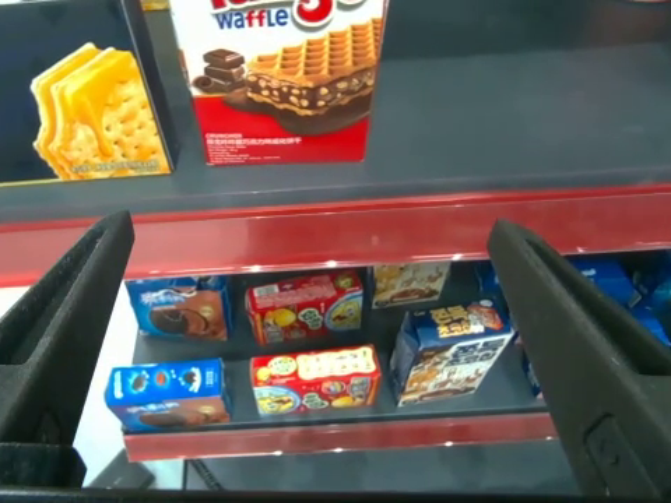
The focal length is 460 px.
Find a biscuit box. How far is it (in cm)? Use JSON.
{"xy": [319, 379], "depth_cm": 49.6}
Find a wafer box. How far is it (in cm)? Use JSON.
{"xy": [278, 55], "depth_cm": 21.8}
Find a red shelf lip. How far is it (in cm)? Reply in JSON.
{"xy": [443, 432], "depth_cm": 54.3}
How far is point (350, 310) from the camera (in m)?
0.58
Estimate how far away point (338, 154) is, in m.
0.26
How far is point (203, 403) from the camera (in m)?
0.49
